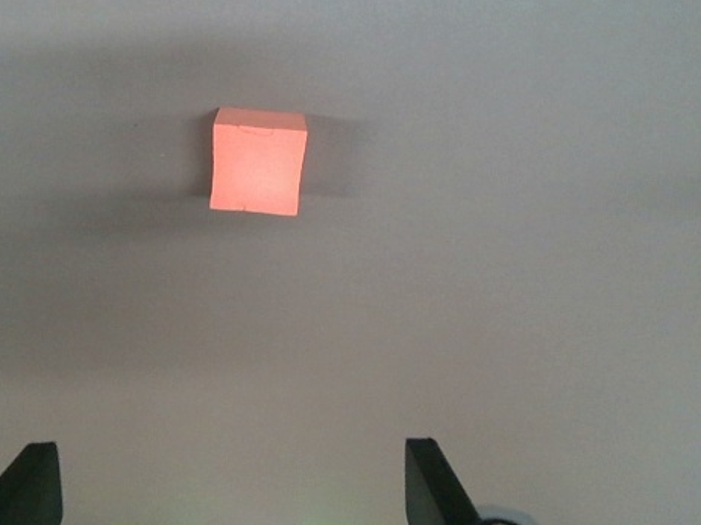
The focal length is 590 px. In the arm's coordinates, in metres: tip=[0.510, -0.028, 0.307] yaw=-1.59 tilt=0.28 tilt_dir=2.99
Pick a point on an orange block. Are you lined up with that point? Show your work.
Orange block: at (260, 143)
Going straight down, the gripper lands at: (266, 180)
Offset right in the image ≈ -0.004 m
Offset up in the image ≈ 0.025 m
Image right, in the arm's axes = (cos(yaw), sin(yaw)) = (cos(-1.59), sin(-1.59)) = (-0.019, -1.000)
Image up, in the arm's axes = (-sin(yaw), cos(yaw)) = (1.000, -0.019)
Move = offset right × image right + offset up × image up = -0.004 × (-0.019, -1.000) + 0.025 × (1.000, -0.019) = (0.025, 0.004) m
Target = tip + move = (0.510, -0.028) + (0.025, 0.004) = (0.535, -0.024) m
Length of the move = √(0.025² + 0.004²) = 0.025 m
Lined up (within 0.02 m)? 0.025 ≥ 0.02, so no
